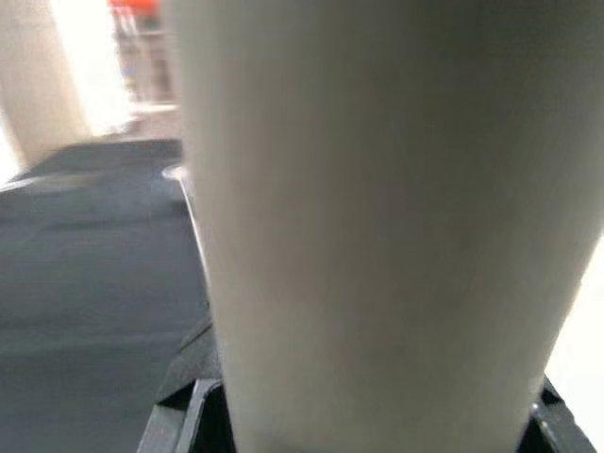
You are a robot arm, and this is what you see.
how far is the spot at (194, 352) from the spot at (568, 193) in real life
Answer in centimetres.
Roughly 6.1 centimetres.
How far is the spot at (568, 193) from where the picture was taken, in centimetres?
About 4.3 centimetres.
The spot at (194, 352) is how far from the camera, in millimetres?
68 millimetres or so.
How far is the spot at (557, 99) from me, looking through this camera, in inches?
It's 1.5 inches away.
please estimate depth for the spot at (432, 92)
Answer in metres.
0.038 metres, roughly.
